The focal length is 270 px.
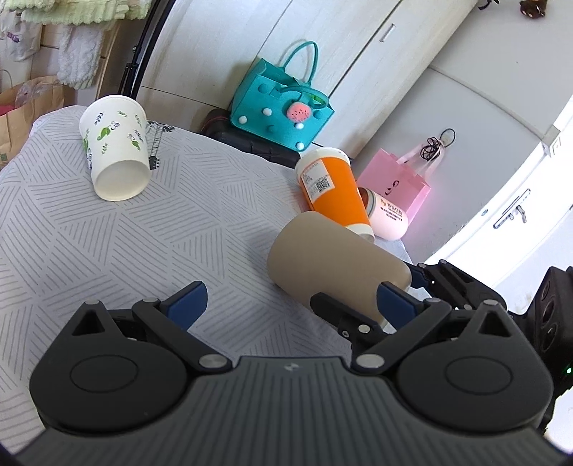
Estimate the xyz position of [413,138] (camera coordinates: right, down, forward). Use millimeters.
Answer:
(536, -357, 1023)

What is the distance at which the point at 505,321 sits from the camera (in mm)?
65

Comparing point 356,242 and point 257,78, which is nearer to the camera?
point 356,242

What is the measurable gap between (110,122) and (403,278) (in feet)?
0.843

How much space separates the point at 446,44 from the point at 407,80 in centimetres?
31.4

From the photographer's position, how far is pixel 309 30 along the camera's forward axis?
29.17 inches

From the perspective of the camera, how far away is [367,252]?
0.609ft

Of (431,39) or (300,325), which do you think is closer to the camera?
(300,325)

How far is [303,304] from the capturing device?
204mm

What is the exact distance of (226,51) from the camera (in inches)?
28.45

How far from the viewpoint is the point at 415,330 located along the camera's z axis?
0.235 ft

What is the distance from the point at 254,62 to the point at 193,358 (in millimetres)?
927

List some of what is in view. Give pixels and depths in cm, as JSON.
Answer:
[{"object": "striped tablecloth", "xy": [107, 251], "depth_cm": 16.4}, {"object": "leaf-print cup", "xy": [115, 151], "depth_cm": 16.6}]

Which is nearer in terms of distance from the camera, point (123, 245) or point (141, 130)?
point (123, 245)

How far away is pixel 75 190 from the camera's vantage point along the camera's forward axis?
17.4cm

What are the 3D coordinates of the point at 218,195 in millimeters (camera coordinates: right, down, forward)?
(-76, -28, 278)

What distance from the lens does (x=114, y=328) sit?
0.066 meters

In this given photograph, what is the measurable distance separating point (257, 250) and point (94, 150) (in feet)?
0.578
